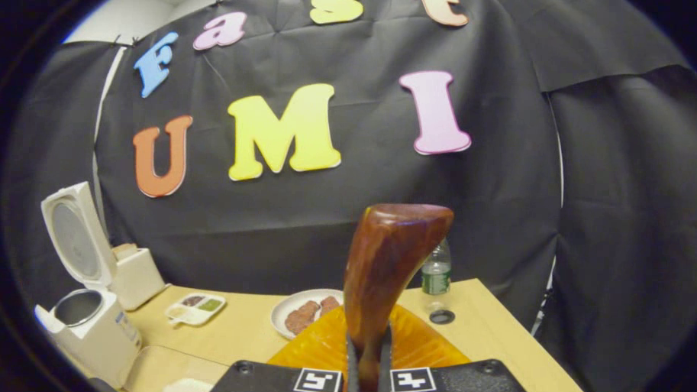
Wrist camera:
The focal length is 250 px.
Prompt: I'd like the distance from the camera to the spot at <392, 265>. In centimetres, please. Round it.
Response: 8 cm

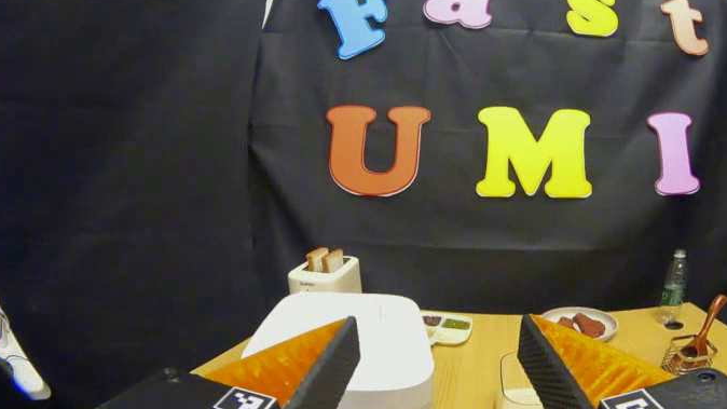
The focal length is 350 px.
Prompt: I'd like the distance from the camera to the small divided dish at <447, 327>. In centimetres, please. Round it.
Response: 75 cm

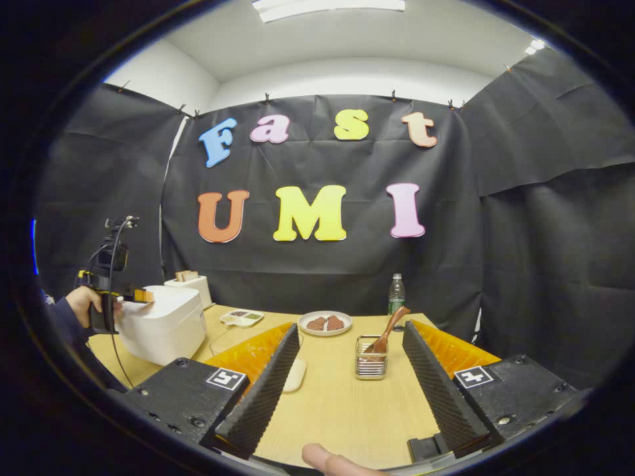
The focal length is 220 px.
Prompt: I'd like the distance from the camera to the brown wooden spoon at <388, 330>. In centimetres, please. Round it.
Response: 43 cm

